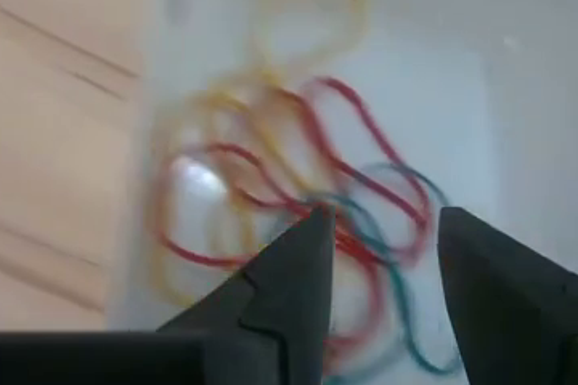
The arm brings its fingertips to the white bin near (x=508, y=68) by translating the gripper 0.062 m right, 0.005 m up and 0.123 m forward.
